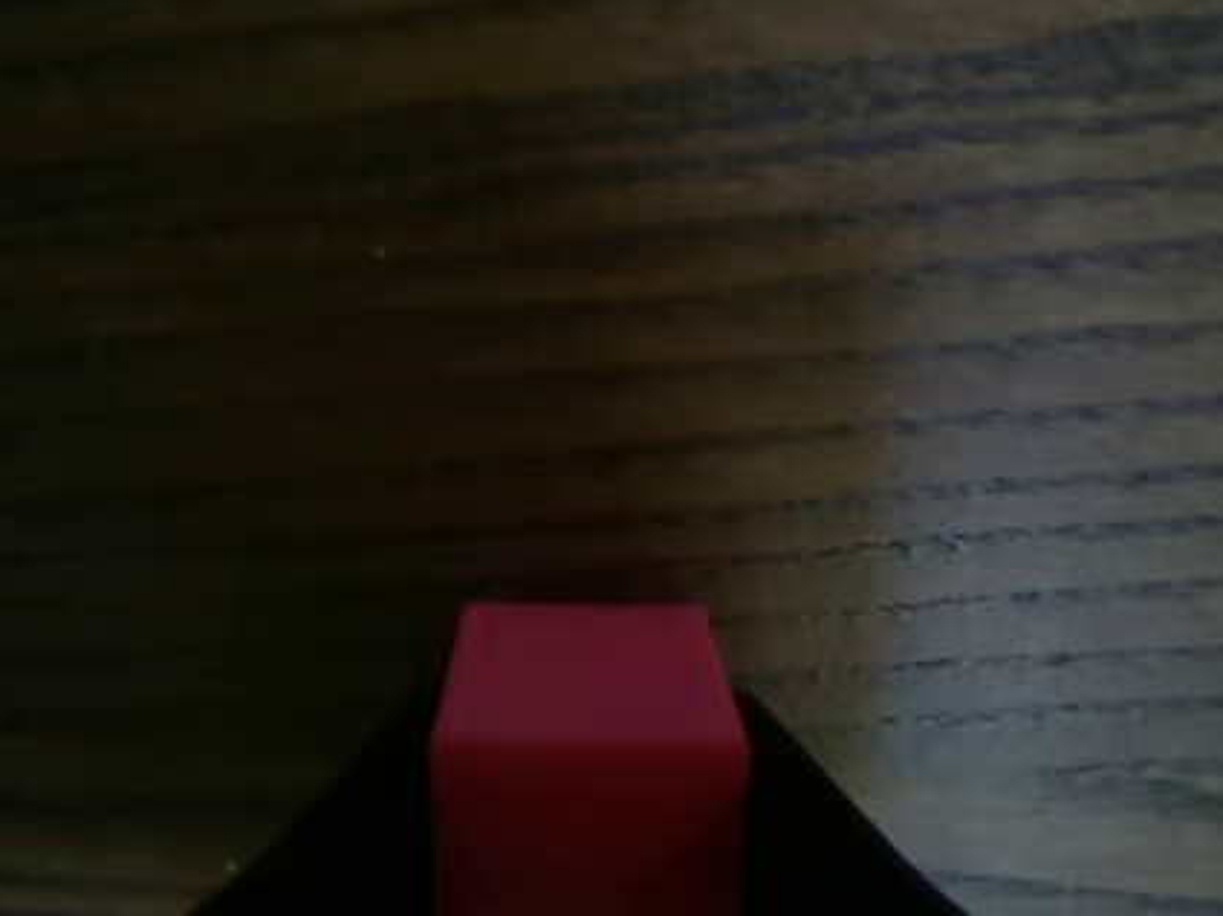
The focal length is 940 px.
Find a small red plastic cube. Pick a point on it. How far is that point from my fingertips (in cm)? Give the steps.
Where the fingertips would meet: pixel (574, 745), depth: about 9.6 cm
Small red plastic cube: pixel (588, 738), depth: about 7.4 cm
Ahead = object depth - fingertip depth = 7.4 - 9.6 = -2.2 cm
Right of the fingertips: about 0.1 cm
Down from the fingertips: about -0.9 cm
Distance = sqrt(ahead^2 + right^2 + down^2) = sqrt((-2.2)^2 + 0.1^2 + (-0.9)^2) = 2.4 cm
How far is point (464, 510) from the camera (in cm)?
9.8
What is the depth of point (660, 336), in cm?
9.5
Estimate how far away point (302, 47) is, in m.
0.089
